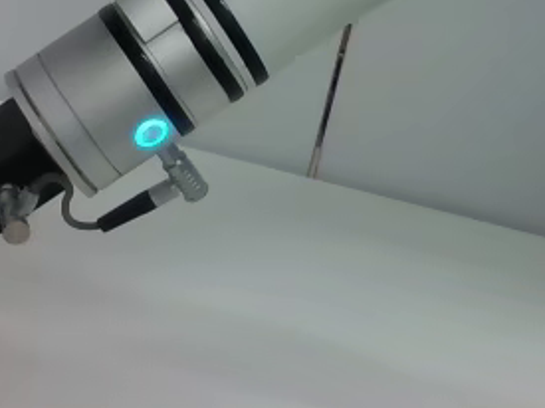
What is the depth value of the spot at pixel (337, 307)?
0.651 m from the camera.
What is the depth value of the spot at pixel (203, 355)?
0.574 m from the camera.
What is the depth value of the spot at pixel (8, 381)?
0.519 m from the camera.
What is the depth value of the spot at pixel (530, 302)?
0.716 m from the camera.
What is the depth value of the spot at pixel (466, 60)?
0.793 m from the camera.
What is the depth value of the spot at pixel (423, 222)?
0.789 m from the camera.
